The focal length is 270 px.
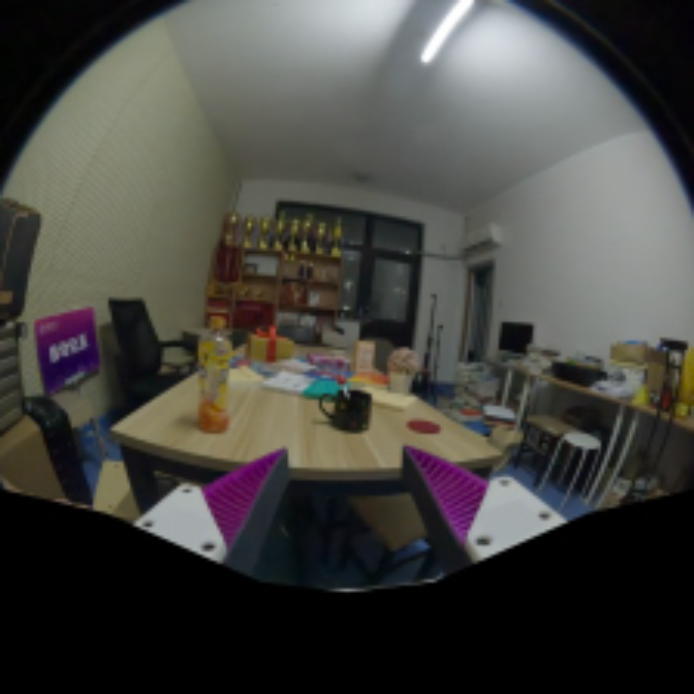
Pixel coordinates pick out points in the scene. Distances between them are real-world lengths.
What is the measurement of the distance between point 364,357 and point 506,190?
3381 millimetres

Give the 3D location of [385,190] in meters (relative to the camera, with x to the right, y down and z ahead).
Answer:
(0.577, -2.340, 3.583)

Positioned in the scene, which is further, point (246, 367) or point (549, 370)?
point (549, 370)

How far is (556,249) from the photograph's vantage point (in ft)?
6.61

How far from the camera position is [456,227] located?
154.14 inches

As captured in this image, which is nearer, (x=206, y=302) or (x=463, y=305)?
(x=206, y=302)

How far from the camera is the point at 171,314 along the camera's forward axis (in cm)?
235.4

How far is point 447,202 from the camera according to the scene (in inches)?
142.94

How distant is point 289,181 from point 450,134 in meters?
2.44

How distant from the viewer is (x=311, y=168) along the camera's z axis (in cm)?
312.5

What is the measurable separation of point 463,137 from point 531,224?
125.9 centimetres

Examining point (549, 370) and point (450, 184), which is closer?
point (549, 370)

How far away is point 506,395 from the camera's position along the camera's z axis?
243.2cm

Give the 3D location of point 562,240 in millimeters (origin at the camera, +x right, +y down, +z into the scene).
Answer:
(2173, -1069, 1900)

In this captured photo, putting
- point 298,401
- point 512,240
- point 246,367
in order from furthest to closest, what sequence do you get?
point 512,240 > point 246,367 > point 298,401

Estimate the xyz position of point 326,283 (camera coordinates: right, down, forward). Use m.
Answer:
(-0.278, -0.845, 3.608)

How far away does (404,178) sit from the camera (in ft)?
10.39

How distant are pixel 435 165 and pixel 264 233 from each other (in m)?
2.45

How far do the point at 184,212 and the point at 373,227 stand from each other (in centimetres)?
262.9

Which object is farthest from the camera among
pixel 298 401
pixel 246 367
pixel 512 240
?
pixel 512 240

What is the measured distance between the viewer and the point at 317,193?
352.9 cm

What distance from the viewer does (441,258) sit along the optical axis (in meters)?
3.91

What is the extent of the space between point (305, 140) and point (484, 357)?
11.765ft
